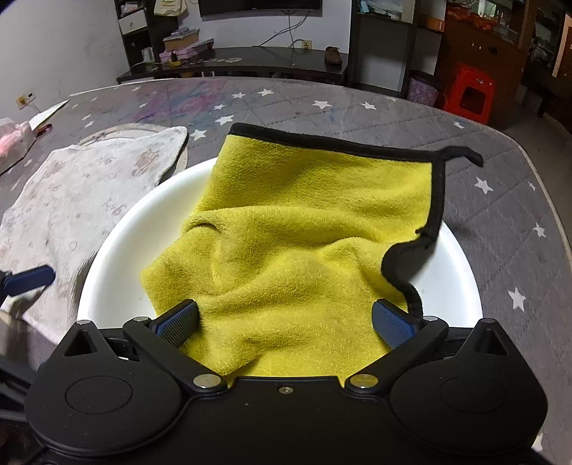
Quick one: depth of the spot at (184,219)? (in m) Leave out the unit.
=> 0.179
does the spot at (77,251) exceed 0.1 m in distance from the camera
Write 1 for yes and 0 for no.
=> 1
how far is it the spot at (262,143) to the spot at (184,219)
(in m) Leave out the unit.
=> 0.081
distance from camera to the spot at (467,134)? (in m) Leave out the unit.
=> 0.294
